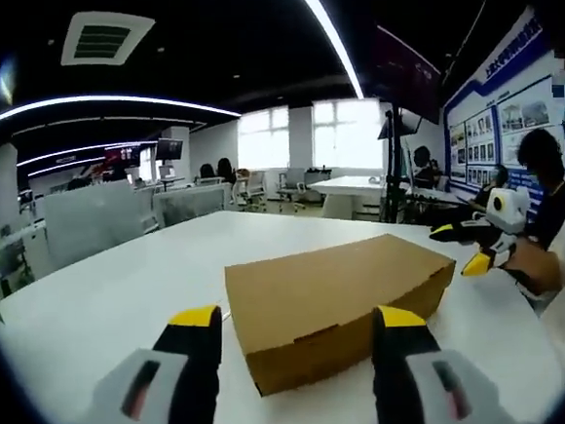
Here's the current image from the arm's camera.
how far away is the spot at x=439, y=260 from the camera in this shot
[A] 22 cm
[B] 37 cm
[A]
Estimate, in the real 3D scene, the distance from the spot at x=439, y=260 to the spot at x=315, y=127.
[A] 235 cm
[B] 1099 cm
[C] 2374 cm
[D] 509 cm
[D]
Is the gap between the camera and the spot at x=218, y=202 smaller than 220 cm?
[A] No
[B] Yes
[B]
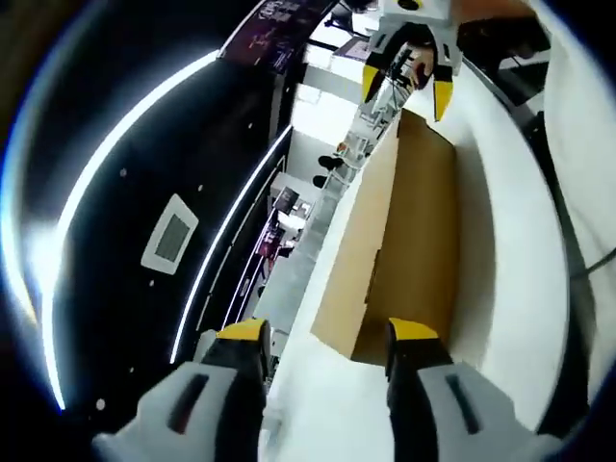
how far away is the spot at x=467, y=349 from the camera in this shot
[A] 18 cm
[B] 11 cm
[B]
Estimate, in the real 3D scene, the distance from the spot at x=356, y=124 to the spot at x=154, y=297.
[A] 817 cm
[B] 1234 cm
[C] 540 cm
[C]
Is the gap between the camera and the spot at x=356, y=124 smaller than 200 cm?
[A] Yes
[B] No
[B]
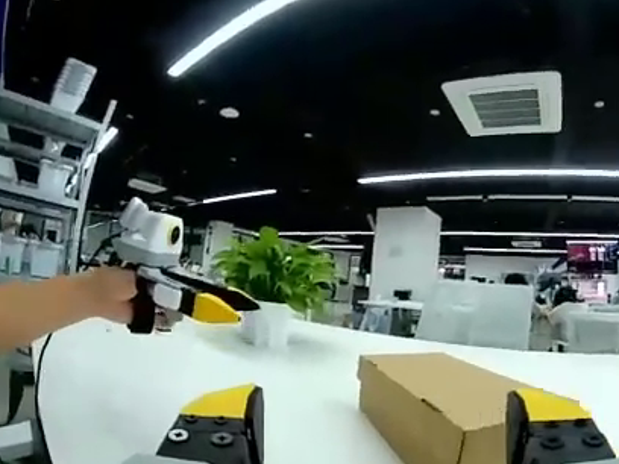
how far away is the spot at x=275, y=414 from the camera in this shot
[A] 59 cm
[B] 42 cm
[B]
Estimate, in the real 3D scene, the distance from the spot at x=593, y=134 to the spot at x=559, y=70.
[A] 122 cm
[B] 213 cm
[A]
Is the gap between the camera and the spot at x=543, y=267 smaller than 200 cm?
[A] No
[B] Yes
[A]
